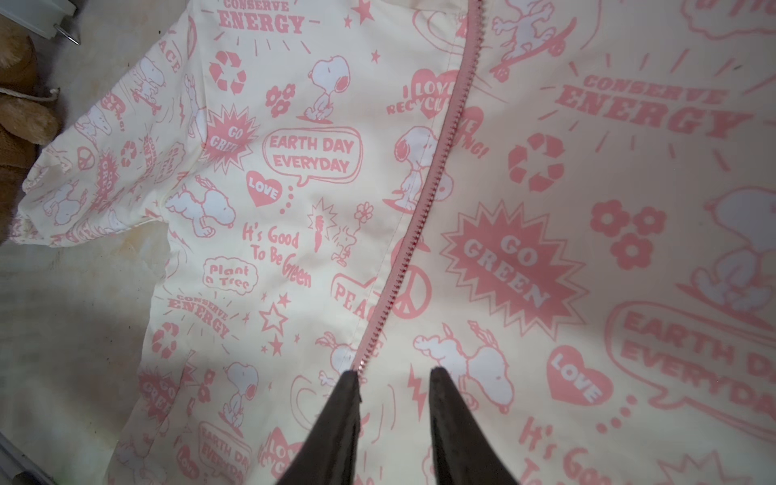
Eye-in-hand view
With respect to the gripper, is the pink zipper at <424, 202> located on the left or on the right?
right
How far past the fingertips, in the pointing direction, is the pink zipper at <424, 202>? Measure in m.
0.097
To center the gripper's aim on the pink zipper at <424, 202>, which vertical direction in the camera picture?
up
